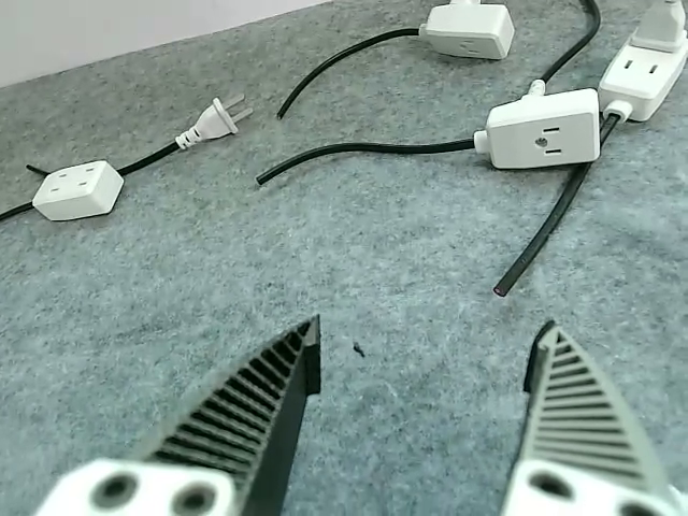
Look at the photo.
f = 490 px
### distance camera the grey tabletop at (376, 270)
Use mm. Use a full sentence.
The grey tabletop at (376, 270) has a depth from the camera of 233 mm.

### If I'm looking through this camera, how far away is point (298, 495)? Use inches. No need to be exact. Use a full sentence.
Measured from the camera, point (298, 495) is 7 in away.

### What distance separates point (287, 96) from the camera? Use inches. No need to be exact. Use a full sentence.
The camera sees point (287, 96) at a depth of 14 in.

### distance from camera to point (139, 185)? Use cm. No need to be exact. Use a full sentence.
Point (139, 185) appears at a camera distance of 34 cm.

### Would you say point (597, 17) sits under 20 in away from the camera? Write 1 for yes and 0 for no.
1

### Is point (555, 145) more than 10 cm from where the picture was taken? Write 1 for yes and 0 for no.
1

